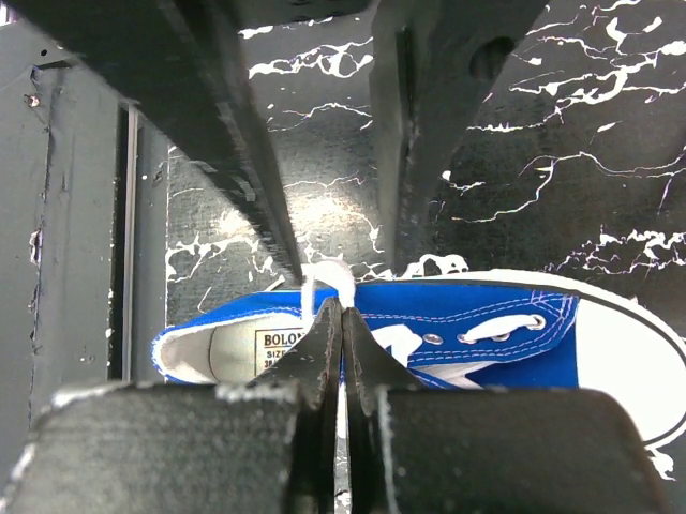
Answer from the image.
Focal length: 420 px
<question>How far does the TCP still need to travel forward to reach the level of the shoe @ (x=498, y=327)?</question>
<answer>About 2.4cm along the axis.</answer>
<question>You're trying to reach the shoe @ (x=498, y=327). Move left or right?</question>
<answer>The answer is right.</answer>
